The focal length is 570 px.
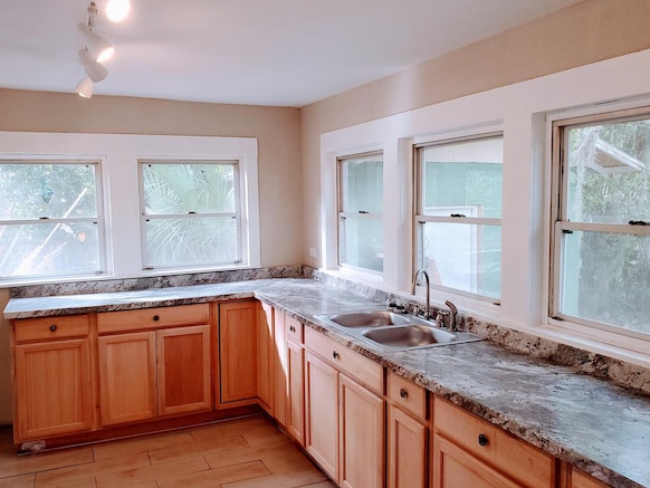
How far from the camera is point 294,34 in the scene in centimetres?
251

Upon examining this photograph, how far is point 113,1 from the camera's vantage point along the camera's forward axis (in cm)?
185

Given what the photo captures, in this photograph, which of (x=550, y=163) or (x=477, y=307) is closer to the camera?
(x=550, y=163)

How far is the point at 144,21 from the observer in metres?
2.32

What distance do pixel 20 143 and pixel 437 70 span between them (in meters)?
2.73

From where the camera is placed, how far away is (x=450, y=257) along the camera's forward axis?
123 inches

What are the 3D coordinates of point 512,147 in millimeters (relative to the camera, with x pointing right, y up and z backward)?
(813, 417, -2459)

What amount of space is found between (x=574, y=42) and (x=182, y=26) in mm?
1578

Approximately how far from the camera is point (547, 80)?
7.43 feet

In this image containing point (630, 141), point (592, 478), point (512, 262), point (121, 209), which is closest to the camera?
point (592, 478)

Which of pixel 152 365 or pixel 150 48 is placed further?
pixel 152 365

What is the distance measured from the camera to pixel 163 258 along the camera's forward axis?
14.2ft

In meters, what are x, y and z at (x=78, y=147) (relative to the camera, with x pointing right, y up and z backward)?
(-1.70, 0.66, -3.90)

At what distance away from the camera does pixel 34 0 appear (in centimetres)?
206

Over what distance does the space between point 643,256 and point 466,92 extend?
1.15m

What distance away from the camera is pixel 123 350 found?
364cm

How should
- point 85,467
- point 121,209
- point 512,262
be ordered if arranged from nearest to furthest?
1. point 512,262
2. point 85,467
3. point 121,209

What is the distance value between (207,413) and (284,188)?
6.01 feet

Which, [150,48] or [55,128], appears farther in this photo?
[55,128]

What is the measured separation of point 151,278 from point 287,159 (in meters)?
1.42

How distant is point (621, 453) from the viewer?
148cm

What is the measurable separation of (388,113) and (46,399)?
8.94 ft

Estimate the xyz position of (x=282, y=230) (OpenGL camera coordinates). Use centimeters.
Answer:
(-35, 11, -462)
